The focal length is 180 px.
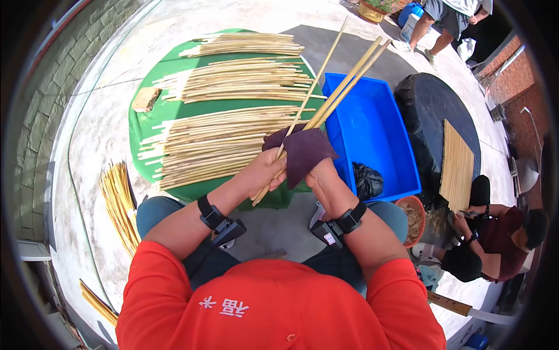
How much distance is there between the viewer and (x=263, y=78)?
650 millimetres

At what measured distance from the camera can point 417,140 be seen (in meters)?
0.693

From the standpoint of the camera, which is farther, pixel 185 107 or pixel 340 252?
pixel 185 107

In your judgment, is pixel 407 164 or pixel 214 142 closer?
pixel 214 142

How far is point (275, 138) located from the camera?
0.357m

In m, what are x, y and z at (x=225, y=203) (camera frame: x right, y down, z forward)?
(-0.097, 0.053, 0.302)

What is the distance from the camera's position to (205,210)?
0.291m

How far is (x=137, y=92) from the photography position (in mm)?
592

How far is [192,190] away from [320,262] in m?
0.459

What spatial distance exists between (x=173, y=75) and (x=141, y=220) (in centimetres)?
66.8

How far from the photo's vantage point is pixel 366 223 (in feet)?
0.929

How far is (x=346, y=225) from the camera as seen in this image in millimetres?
294

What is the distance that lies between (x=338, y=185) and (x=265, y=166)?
0.445ft

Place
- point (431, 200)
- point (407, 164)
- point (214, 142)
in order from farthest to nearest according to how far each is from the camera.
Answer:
point (431, 200), point (407, 164), point (214, 142)

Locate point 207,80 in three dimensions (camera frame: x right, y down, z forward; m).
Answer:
(-0.298, -0.374, 0.611)

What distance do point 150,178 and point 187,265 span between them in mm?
409

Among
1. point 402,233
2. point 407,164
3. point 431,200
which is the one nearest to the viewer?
point 402,233

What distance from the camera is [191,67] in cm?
65.4

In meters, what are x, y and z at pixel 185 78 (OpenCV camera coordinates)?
(-0.403, -0.397, 0.602)

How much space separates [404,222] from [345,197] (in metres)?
0.182

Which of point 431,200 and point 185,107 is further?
point 431,200

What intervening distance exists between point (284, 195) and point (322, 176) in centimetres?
42.1

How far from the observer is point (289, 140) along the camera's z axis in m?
0.329
